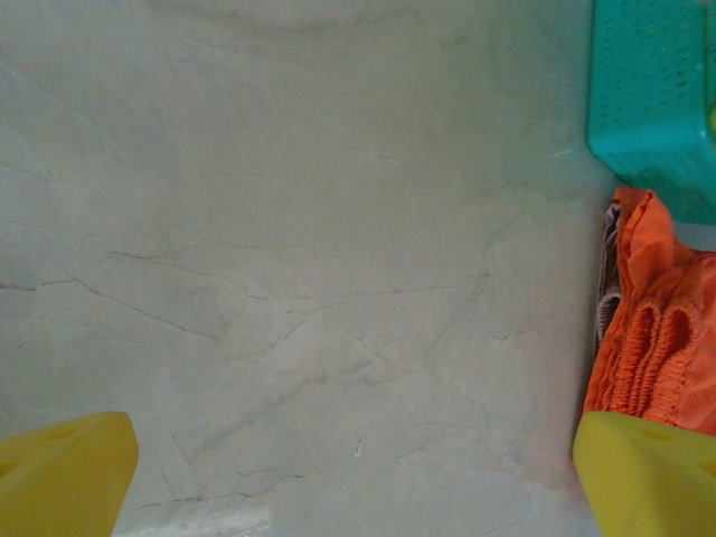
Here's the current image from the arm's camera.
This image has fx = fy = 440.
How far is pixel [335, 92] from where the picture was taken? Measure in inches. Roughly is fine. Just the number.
9
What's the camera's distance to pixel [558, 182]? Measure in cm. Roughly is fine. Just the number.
41
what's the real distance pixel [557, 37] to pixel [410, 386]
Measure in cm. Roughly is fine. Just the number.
36
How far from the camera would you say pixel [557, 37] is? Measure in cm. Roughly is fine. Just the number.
41
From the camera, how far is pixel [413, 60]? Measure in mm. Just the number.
280
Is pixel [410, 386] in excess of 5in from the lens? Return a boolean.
True
